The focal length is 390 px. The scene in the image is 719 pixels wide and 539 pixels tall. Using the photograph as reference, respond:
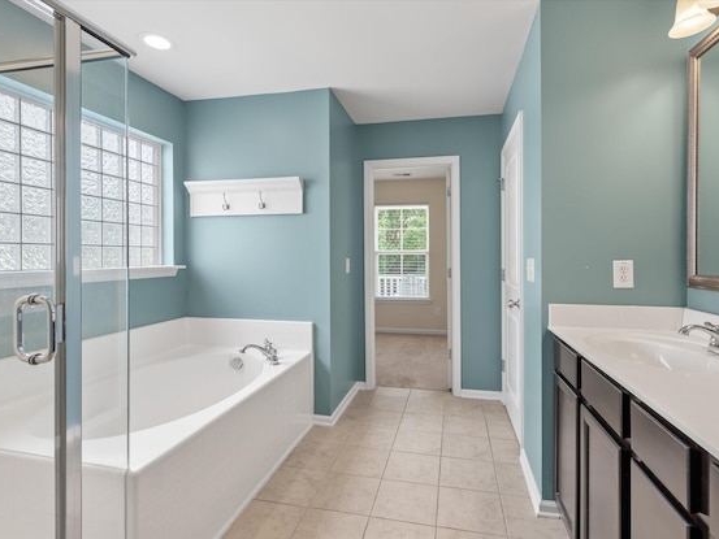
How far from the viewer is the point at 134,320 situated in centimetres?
268

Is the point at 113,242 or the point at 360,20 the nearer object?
the point at 113,242

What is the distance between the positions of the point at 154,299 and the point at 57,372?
1.73 m

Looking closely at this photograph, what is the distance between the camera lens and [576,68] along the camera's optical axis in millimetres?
1813

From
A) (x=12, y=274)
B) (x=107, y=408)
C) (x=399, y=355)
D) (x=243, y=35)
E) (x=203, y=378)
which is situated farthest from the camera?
(x=399, y=355)

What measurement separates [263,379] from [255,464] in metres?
0.44

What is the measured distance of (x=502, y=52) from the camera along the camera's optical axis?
2399 mm

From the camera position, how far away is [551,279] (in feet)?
6.11

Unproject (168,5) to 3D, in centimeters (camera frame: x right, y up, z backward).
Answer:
(-93, 128, -192)

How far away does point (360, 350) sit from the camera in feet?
12.2

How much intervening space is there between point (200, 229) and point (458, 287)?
223cm

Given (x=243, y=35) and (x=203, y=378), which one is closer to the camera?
(x=243, y=35)

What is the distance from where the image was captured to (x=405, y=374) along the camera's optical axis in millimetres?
4190

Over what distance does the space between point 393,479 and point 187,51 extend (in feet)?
9.04

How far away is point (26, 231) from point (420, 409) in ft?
9.25

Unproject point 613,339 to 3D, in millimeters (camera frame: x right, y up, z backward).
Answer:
(1028, -285, -1607)

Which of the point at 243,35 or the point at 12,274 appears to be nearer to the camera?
the point at 12,274

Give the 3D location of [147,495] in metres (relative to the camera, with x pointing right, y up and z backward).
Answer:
(-0.74, -0.79, -1.37)

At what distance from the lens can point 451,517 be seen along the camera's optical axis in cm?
186

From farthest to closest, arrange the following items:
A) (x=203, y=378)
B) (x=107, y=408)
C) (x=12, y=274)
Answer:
(x=203, y=378) > (x=107, y=408) > (x=12, y=274)

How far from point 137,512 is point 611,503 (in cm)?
153

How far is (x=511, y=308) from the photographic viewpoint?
2.92 metres

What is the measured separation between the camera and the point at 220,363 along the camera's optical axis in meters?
2.83
